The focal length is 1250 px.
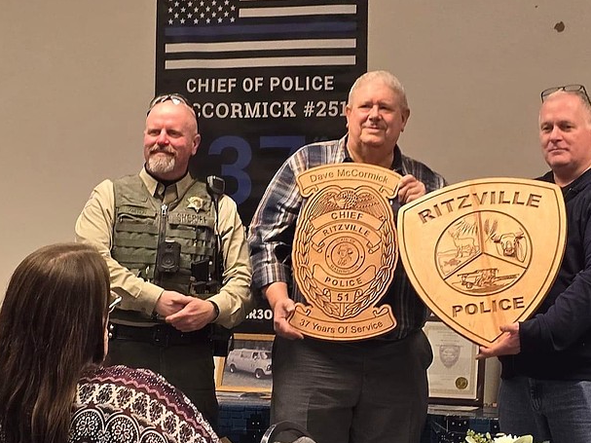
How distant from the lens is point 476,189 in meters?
3.76

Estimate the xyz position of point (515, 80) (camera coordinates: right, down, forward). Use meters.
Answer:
(0.90, -0.58, 5.16)

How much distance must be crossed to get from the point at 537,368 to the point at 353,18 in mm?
2223

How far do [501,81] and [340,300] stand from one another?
1670 mm

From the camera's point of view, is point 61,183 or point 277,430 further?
point 61,183

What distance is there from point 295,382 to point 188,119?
3.19 feet

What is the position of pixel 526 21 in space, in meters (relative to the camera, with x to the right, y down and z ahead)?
(0.94, -0.81, 5.16)

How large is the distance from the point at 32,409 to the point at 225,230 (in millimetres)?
2230

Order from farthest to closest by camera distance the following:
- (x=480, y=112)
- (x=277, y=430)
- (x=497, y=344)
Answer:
(x=480, y=112), (x=497, y=344), (x=277, y=430)

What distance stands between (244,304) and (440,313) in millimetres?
773

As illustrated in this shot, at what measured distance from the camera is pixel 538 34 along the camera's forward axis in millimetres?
5136

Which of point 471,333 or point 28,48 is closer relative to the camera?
point 471,333

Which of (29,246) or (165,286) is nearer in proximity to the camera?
(165,286)

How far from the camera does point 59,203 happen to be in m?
5.66

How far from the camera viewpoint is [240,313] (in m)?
4.13

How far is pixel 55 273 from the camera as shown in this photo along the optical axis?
84.2 inches

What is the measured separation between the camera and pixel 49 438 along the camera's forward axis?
2031 millimetres

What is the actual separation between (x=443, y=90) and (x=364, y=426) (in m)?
1.81

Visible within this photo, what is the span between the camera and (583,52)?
5077mm

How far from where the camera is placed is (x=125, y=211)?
4183 mm

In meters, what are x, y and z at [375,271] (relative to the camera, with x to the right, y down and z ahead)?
(0.25, 0.16, 3.94)

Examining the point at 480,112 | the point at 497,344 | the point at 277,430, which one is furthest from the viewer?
the point at 480,112

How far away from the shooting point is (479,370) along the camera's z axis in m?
4.85
